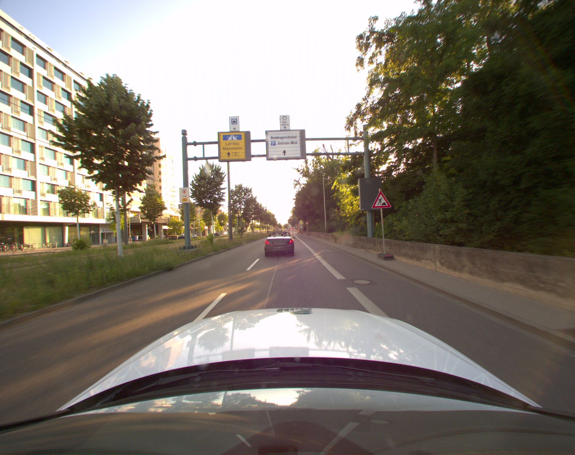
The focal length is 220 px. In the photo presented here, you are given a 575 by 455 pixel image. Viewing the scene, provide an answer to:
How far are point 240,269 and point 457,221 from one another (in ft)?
25.6

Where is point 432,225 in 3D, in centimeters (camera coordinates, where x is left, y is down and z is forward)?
(-517, -3, 791)

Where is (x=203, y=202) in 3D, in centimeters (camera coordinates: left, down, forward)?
(716, -191, 1754)

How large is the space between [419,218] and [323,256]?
4.73m

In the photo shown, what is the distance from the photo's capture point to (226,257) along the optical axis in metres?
11.9

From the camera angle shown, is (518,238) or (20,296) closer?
(20,296)

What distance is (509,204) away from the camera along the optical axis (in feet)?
20.4

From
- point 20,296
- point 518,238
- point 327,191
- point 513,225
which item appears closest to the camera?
point 20,296

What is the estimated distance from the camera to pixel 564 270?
3.43 metres

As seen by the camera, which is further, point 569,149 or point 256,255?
point 256,255

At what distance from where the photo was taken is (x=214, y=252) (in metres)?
13.8

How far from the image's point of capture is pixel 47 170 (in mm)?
34720

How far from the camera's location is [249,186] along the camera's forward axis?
91.3ft

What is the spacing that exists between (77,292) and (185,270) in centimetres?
343

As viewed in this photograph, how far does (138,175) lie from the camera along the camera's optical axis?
753 cm

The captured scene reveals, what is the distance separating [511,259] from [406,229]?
472 cm

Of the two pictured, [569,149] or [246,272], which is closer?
[569,149]

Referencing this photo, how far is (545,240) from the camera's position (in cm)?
487

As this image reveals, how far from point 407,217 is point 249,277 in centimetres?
710

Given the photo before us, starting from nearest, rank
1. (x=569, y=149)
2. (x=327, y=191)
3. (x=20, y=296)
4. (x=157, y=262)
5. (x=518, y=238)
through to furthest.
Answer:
(x=20, y=296) → (x=569, y=149) → (x=518, y=238) → (x=157, y=262) → (x=327, y=191)

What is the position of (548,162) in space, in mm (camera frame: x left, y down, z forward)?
(-6180, -1507, 5177)

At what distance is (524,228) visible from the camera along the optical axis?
539 centimetres

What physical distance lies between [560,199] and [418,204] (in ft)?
15.7
